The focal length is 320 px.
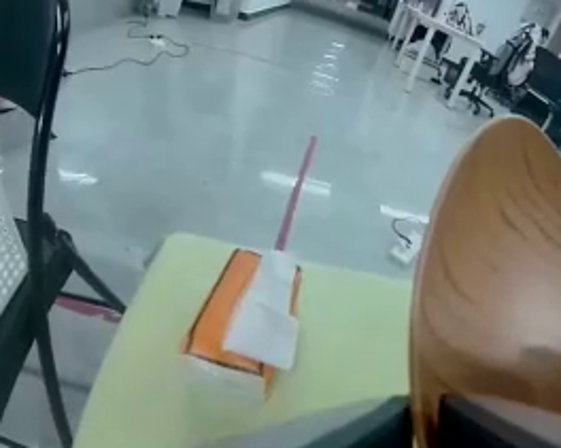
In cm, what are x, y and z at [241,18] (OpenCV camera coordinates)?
(-61.7, -238.5, 365.1)

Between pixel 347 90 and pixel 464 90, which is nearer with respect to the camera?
pixel 347 90

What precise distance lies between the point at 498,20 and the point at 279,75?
4.244 meters

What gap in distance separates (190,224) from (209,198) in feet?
0.481

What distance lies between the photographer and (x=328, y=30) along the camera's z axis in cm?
417.9

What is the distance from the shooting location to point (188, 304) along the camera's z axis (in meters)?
0.431

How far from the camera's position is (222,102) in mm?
1894

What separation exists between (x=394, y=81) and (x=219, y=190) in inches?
98.66

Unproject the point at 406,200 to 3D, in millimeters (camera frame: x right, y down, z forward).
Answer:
(587, -117, 1444)

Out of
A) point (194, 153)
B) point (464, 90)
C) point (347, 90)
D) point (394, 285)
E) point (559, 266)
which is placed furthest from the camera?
point (464, 90)

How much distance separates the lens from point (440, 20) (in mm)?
2428

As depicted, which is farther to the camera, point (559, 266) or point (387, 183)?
point (387, 183)

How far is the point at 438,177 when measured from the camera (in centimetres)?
166.9

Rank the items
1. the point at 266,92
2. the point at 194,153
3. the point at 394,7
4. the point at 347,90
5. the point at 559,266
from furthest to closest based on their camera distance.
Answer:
the point at 394,7, the point at 347,90, the point at 266,92, the point at 194,153, the point at 559,266

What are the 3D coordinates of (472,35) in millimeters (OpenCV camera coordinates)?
(1701, -1937, 2491)

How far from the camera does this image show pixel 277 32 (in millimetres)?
3444

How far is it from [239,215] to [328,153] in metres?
0.656

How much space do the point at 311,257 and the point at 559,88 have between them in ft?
8.175

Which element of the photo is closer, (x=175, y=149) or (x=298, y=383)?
(x=298, y=383)

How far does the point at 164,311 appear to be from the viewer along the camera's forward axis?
1.380ft

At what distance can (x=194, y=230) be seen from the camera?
1144 millimetres

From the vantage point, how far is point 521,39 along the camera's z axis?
2.377 m

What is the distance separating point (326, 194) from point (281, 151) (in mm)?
359
